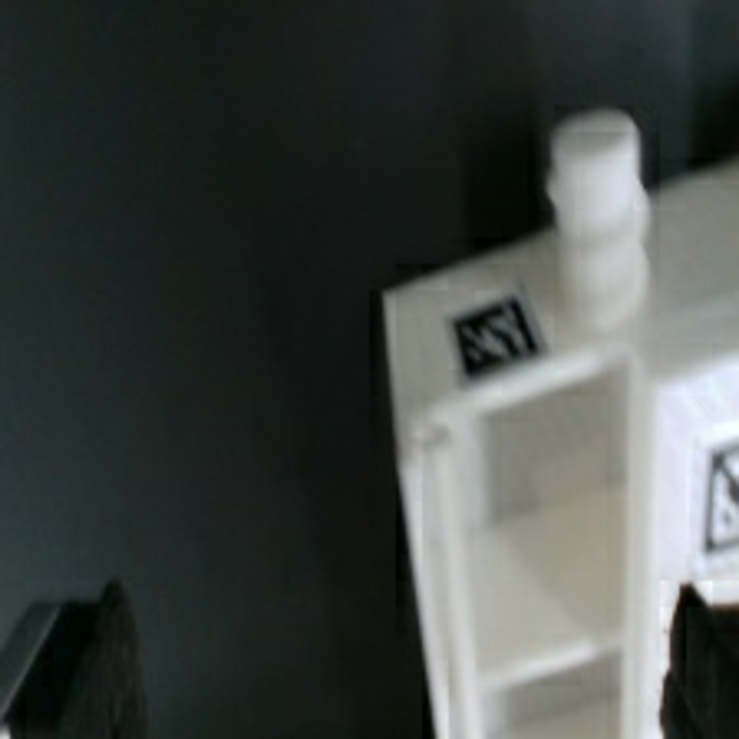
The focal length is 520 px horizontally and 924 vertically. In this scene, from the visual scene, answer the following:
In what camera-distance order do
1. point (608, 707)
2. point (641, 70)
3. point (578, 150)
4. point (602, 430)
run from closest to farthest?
point (578, 150) < point (641, 70) < point (602, 430) < point (608, 707)

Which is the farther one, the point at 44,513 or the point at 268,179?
the point at 44,513

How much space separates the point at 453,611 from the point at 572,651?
1.96 inches

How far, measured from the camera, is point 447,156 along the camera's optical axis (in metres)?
0.17

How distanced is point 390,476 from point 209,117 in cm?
9.5

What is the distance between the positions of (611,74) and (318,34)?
0.09m

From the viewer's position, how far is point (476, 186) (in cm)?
16.8

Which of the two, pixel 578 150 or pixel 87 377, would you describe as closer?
pixel 578 150

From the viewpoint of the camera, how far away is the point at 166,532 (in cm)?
20.1

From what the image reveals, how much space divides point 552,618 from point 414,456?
7.5 centimetres

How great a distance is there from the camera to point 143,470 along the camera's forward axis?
19.3 centimetres

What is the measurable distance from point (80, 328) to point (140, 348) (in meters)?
0.02

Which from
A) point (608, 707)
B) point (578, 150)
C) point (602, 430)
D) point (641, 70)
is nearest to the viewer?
point (578, 150)

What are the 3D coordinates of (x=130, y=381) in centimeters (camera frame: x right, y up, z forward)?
(-8.5, -0.3, 18.3)

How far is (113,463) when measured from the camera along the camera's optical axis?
192 mm

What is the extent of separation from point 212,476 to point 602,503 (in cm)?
14.6

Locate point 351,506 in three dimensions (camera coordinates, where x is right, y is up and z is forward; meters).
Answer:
(-0.009, -0.031, 0.201)

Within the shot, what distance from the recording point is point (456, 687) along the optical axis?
0.501 ft

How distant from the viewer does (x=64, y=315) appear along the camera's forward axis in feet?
0.57

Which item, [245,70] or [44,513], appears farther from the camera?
[44,513]

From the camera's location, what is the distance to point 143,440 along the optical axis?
18.9 centimetres

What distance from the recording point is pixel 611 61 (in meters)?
0.16

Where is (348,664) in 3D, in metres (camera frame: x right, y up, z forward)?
(-0.011, -0.073, 0.224)
